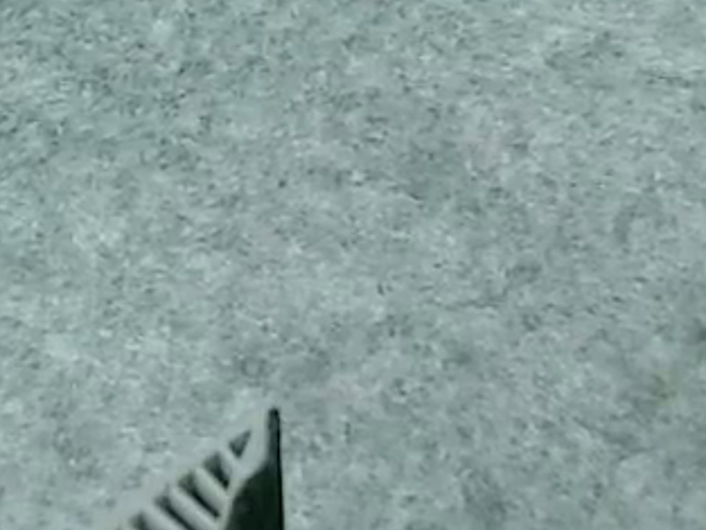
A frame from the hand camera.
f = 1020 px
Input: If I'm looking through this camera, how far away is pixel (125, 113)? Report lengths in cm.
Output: 22.8 cm
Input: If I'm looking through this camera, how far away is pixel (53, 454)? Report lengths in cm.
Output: 19.1 cm
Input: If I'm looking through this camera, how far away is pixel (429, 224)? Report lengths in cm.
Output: 20.5 cm
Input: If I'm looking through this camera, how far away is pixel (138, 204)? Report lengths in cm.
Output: 21.5 cm
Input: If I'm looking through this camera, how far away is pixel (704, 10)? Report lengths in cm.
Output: 22.6 cm
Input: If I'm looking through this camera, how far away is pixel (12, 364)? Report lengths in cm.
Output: 20.0 cm
